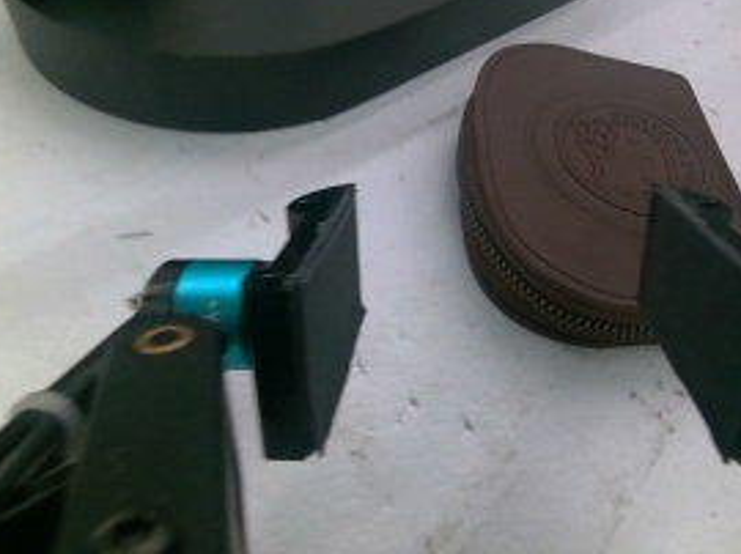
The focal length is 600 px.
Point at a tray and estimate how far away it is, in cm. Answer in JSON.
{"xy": [297, 1], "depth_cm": 25.4}
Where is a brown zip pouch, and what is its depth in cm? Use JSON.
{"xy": [585, 127], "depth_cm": 18.2}
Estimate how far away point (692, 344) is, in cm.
8.9
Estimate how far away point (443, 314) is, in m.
0.16
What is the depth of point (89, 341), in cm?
13.9
